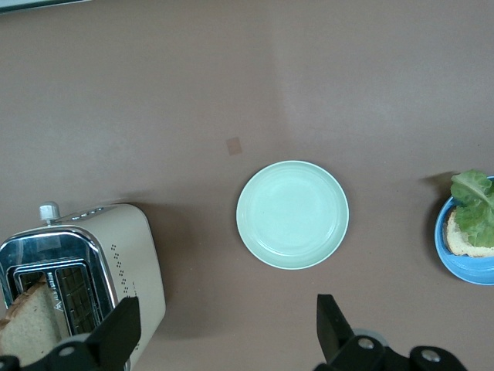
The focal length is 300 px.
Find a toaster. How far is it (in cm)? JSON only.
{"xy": [93, 254], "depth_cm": 39.3}
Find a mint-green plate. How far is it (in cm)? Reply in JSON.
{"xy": [292, 208], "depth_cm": 54.7}
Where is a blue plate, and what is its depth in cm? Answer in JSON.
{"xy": [472, 270], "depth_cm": 54.4}
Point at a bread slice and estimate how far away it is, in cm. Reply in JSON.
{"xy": [458, 245], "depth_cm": 53.2}
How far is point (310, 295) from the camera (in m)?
0.578
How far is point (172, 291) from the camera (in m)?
0.591
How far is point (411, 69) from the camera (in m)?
0.509
